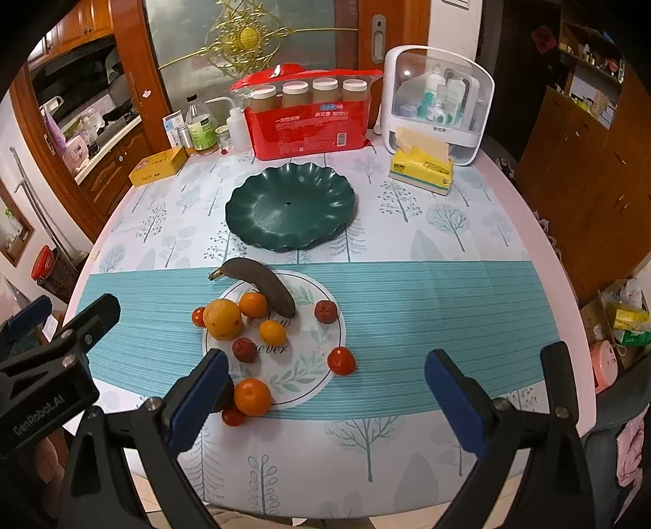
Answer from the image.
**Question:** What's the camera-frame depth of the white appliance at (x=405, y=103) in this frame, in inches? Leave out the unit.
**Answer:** 19

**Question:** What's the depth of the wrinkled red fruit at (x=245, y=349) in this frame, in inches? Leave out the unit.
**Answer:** 11

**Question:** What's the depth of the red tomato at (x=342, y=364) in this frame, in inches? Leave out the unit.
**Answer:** 11

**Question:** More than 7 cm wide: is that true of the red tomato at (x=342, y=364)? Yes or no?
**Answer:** no

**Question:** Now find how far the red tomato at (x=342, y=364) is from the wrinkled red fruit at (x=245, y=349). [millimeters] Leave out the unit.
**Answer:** 122

